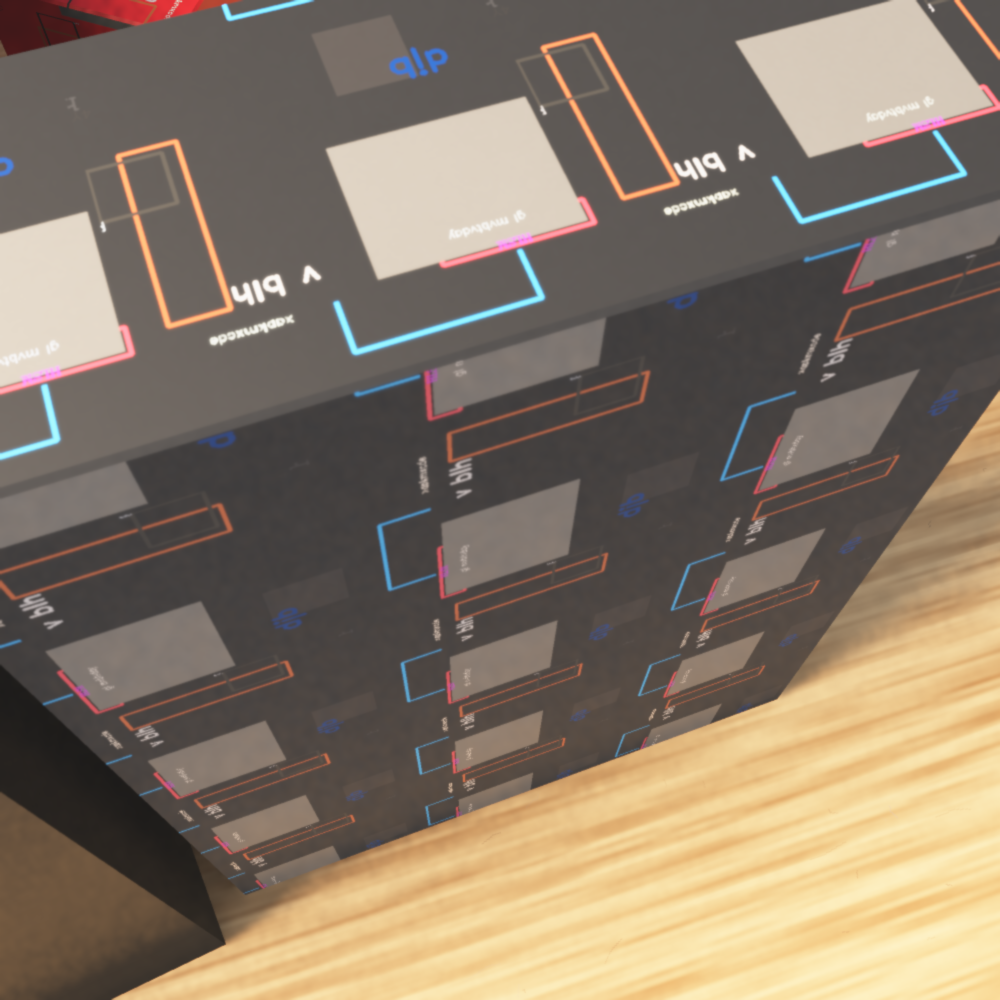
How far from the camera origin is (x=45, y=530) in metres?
0.13

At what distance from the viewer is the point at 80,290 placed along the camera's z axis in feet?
0.43

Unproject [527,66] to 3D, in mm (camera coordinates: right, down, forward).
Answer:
(3, -54, 149)

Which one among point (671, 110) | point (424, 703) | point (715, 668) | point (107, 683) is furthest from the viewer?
point (715, 668)

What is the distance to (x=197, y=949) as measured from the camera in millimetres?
298

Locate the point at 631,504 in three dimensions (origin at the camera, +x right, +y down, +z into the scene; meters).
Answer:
(0.020, 0.001, 0.181)

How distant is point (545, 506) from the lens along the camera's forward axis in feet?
0.56

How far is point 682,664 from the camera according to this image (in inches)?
10.65

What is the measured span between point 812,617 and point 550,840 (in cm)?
9.8

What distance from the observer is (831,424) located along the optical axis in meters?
0.18

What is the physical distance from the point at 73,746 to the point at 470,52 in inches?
5.73

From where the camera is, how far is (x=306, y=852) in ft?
0.97

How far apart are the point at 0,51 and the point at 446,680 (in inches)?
13.85

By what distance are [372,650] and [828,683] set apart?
0.620 ft

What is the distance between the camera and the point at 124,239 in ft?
0.45

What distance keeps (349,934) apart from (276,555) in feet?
0.62

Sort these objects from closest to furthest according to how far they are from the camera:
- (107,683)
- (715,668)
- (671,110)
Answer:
(671,110) < (107,683) < (715,668)

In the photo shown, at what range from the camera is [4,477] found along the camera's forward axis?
0.12 metres

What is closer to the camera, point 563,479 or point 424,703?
point 563,479

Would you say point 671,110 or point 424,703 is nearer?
point 671,110

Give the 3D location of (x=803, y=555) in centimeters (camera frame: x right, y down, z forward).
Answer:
(5.9, 1.1, 23.3)

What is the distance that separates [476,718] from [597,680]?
28mm

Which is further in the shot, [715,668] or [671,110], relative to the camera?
[715,668]
